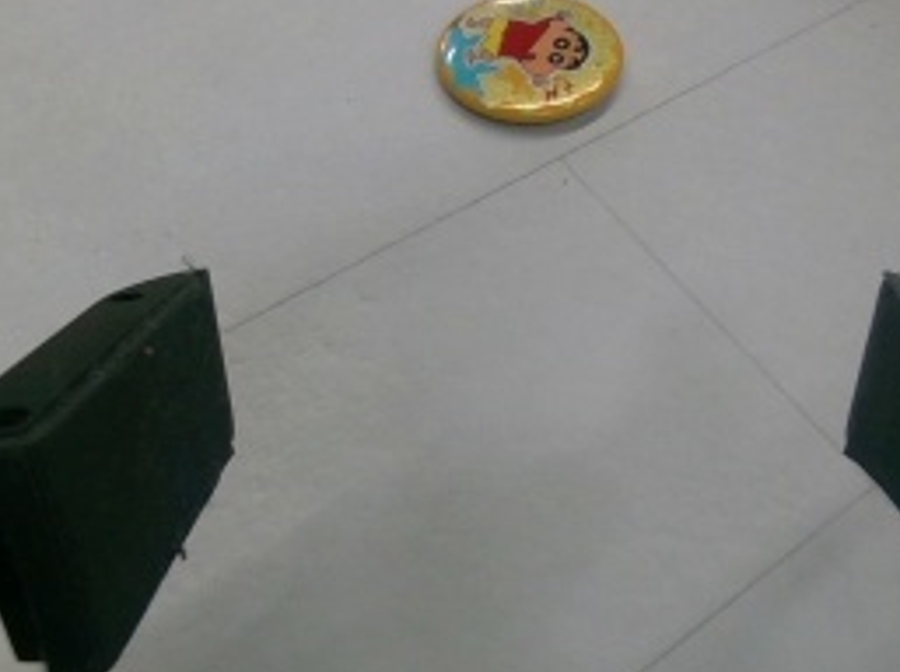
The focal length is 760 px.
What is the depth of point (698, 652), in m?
0.12
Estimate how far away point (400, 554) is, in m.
0.13
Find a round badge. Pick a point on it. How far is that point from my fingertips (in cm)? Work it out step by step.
Where the fingertips would meet: pixel (524, 352), depth ≈ 10.8 cm
Round badge: pixel (530, 47), depth ≈ 17.5 cm
Forward = object depth − fingertip depth = 17.5 − 10.8 = 6.7 cm
Right of the fingertips ≈ 0.4 cm
Down from the fingertips ≈ -7.4 cm
Straight-line distance = √(forward² + right² + down²) = √(6.7² + 0.4² + (-7.4)²) = 10.0 cm
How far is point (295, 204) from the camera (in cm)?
16.0
